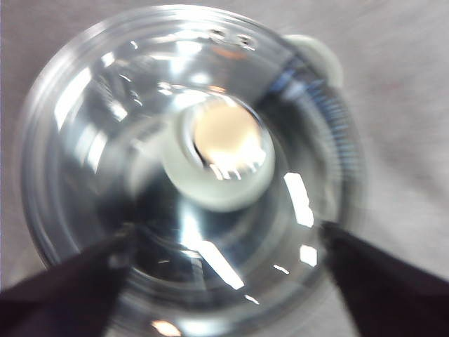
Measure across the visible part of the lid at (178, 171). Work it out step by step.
Real size ≈ 23.7 cm
Edges: (21, 171), (358, 171)
Size in pixels = 358 − 21 = 337 px
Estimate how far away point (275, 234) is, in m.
0.30
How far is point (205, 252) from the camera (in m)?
0.31
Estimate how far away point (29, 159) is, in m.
0.21
